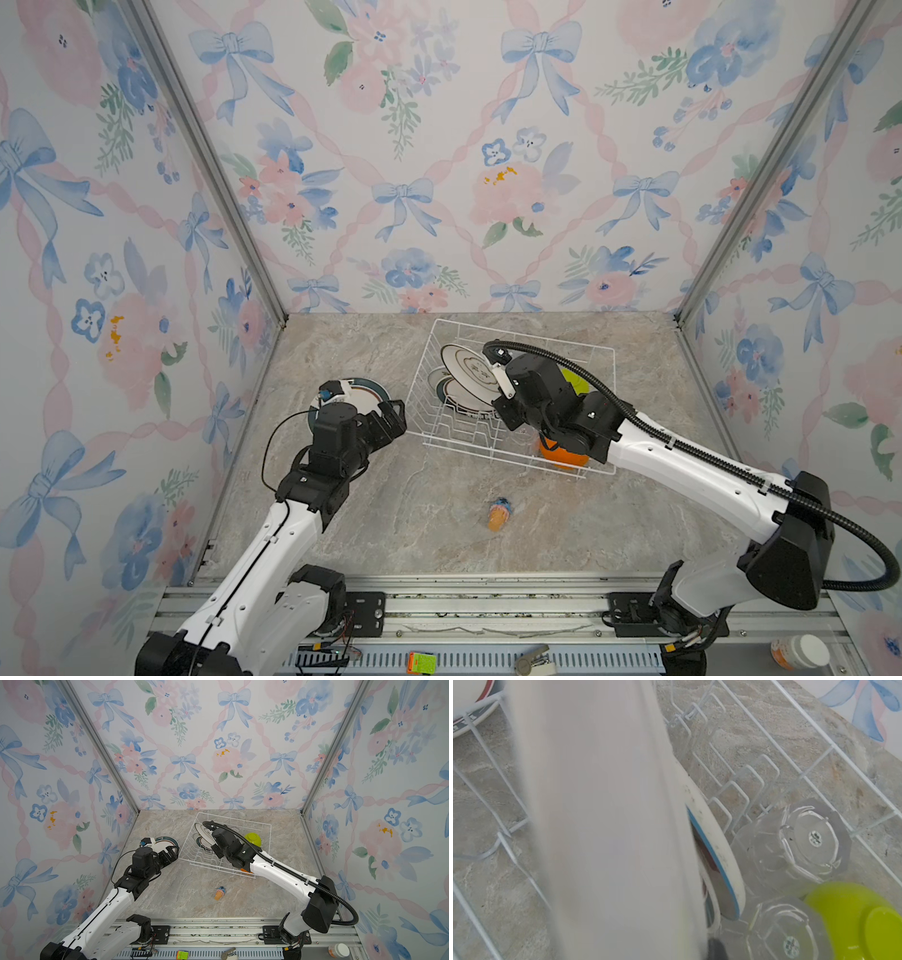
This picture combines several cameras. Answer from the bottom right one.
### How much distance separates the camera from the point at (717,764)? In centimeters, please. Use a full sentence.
Seen from the camera, the point at (717,764) lies at a depth of 40.7 cm.

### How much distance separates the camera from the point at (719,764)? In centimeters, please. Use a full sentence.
Seen from the camera, the point at (719,764) lies at a depth of 40.8 cm.

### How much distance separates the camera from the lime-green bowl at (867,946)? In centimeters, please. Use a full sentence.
Seen from the camera, the lime-green bowl at (867,946) lies at a depth of 28.6 cm.

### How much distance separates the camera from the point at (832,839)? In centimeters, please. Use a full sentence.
Seen from the camera, the point at (832,839) lies at a depth of 27.8 cm.

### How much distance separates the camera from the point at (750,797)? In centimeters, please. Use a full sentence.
Seen from the camera, the point at (750,797) lies at a depth of 40.4 cm.

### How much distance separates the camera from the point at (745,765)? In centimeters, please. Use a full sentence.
Seen from the camera, the point at (745,765) lies at a depth of 41.4 cm.

